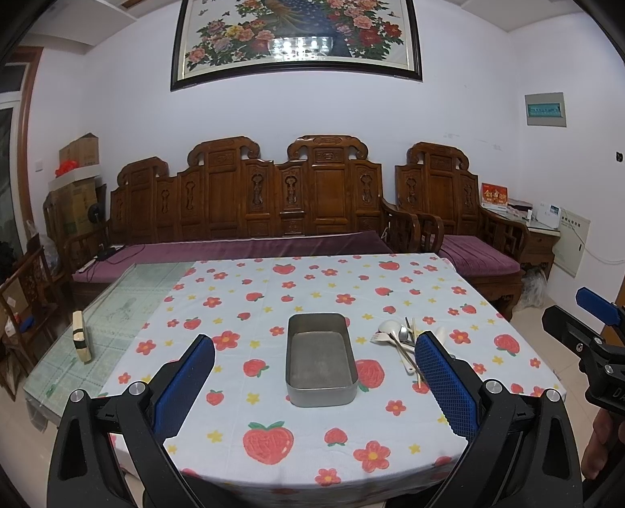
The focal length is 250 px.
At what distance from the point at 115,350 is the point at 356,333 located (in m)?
0.62

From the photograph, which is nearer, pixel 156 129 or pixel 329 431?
pixel 329 431

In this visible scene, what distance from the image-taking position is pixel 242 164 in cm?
151.7

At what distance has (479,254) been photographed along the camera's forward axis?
118.2 centimetres

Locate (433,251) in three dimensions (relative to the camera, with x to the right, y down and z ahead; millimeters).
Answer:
(574, -14, 1081)

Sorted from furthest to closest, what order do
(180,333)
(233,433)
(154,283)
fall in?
(154,283) → (180,333) → (233,433)

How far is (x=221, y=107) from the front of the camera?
4.593ft

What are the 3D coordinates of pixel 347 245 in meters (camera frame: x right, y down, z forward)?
(0.197, -0.050, 1.383)

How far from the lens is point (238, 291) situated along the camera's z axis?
0.74 metres

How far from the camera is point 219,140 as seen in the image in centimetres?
146.6

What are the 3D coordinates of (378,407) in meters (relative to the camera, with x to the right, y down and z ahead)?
(0.115, 0.262, 0.357)

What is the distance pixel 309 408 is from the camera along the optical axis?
14.27 inches

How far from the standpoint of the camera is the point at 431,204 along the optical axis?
5.152ft

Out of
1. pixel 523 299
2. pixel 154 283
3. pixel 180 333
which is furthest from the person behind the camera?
pixel 523 299

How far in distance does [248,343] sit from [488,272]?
46.89 inches

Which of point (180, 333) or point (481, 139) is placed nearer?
point (180, 333)

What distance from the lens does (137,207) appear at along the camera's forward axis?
5.008 ft

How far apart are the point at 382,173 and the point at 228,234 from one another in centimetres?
111.3

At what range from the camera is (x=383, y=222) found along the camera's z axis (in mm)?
1521

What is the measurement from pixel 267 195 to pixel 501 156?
1882mm

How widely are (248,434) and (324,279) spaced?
1.788ft

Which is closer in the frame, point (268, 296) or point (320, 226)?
point (268, 296)

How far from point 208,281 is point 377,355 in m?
0.59
